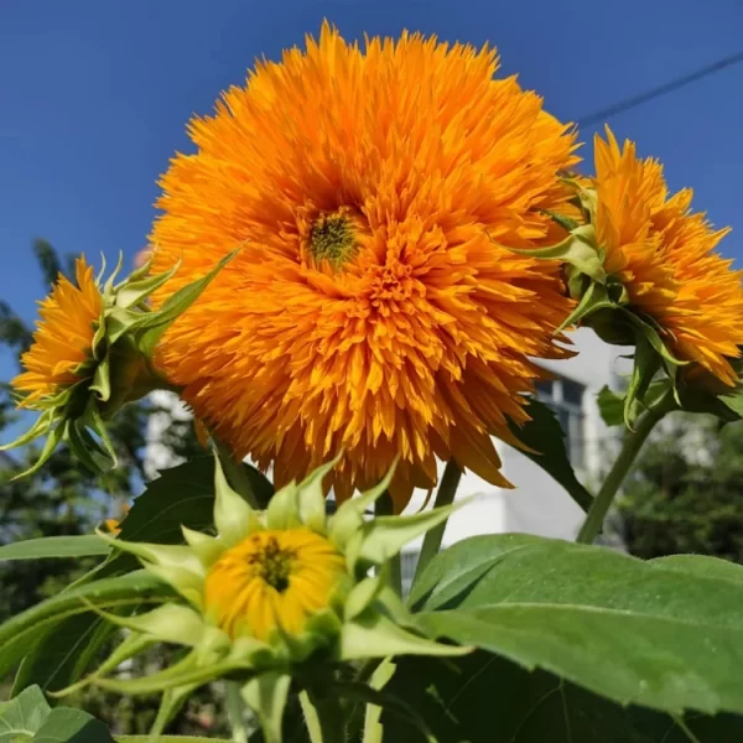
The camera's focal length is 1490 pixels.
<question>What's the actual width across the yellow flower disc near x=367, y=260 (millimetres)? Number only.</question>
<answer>140</answer>
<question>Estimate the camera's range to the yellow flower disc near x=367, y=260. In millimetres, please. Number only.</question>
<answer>462</answer>
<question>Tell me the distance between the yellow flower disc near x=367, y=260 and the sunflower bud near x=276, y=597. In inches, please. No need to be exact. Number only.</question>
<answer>5</answer>
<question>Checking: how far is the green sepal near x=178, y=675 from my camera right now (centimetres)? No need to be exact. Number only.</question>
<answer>35</answer>
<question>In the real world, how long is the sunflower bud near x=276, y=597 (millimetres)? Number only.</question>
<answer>102</answer>
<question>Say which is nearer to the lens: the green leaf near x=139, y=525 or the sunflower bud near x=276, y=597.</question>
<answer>sunflower bud</answer>
